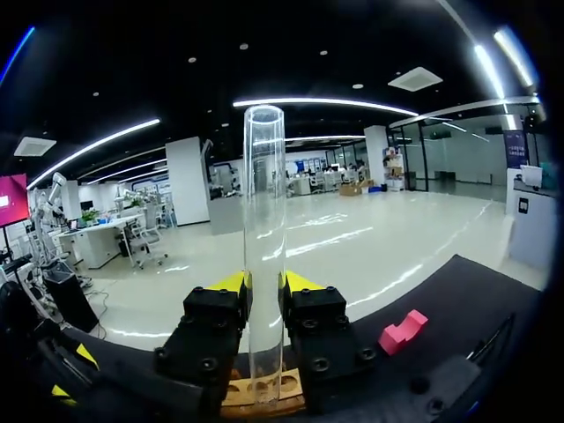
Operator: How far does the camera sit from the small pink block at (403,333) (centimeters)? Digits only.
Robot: 18.1
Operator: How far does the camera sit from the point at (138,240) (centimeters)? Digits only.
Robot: 242.4
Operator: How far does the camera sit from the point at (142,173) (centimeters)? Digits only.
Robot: 502.2
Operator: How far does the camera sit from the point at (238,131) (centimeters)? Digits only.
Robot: 504.7
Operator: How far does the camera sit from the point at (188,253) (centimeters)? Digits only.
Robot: 281.8
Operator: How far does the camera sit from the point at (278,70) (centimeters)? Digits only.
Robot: 256.8
